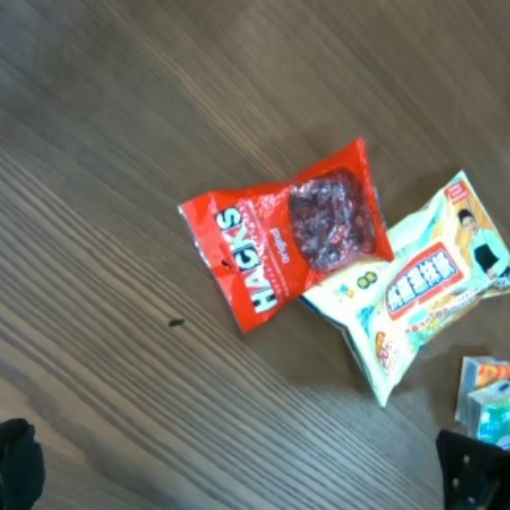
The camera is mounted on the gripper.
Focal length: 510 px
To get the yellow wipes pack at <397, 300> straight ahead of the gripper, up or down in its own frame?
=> Down.
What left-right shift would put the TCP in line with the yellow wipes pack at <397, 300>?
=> Right 0.091 meters.
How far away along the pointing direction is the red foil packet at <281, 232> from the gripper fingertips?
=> Around 0.309 meters.
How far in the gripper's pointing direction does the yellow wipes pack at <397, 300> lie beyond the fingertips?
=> Around 0.339 meters.
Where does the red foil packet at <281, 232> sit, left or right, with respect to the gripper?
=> Left.
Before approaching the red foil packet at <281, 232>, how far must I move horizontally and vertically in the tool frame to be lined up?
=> Left 0.013 meters, then down 0.085 meters.
